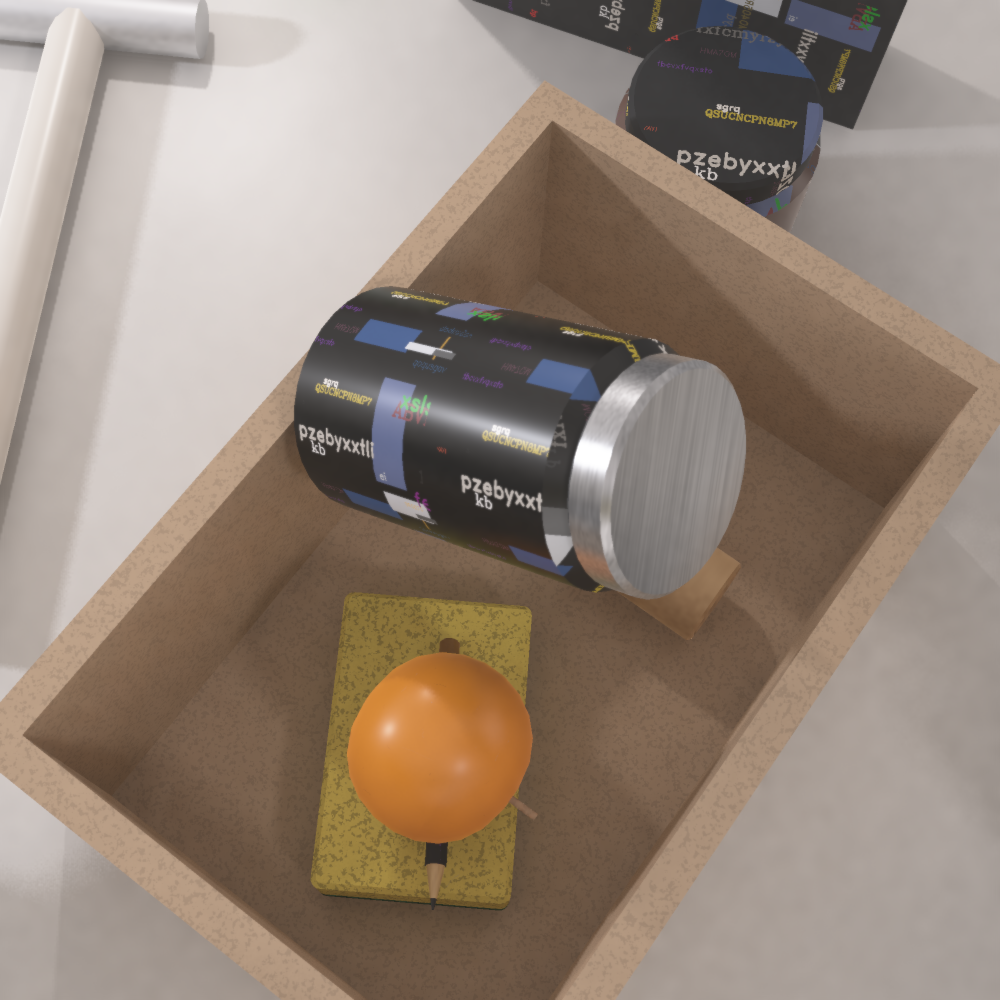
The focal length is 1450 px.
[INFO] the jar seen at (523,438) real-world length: 14 centimeters.
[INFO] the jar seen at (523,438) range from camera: 40 centimeters.
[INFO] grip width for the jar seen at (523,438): 7 centimeters.
